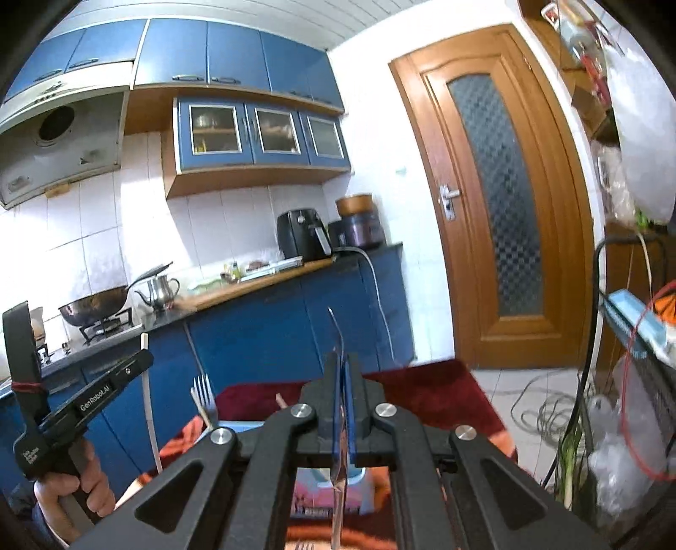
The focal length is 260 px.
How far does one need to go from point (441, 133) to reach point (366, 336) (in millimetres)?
1130

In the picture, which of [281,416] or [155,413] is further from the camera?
[155,413]

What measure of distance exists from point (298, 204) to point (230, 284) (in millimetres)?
839

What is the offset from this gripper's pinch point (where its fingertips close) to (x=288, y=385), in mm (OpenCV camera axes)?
(-114, 169, 421)

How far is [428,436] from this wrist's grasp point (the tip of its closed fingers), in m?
0.065

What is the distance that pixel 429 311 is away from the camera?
5.056 feet

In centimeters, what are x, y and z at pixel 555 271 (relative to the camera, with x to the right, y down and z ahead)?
(106.6, -10.7, 94.0)

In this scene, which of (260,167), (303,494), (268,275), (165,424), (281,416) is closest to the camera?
(281,416)

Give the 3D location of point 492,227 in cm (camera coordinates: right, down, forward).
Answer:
(76.1, -32.7, 109.0)

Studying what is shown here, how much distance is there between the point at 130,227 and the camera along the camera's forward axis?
35.65 inches

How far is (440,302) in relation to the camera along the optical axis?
1474 millimetres

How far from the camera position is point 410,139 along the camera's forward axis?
1.254m

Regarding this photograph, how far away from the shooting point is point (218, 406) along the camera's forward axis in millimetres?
496

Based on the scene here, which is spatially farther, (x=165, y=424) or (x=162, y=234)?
(x=162, y=234)

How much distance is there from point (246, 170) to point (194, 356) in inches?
34.00

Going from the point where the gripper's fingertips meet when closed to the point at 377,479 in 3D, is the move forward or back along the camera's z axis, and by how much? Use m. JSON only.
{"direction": "forward", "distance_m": 0.135}

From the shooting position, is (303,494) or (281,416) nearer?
(281,416)

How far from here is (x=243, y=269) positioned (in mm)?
1322

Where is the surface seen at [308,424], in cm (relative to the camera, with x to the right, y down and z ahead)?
(-1.0, 4.2, 7.6)

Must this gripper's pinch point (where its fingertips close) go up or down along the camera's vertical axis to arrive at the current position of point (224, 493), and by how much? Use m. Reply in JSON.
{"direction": "down", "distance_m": 0.019}

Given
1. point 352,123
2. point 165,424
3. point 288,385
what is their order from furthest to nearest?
point 352,123 → point 165,424 → point 288,385

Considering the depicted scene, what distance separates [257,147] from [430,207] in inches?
38.32

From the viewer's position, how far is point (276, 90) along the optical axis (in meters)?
1.041

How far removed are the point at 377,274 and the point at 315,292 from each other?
449mm

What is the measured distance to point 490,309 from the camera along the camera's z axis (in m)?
1.204

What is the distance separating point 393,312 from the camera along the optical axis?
4.862 feet

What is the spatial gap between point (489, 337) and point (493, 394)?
322mm
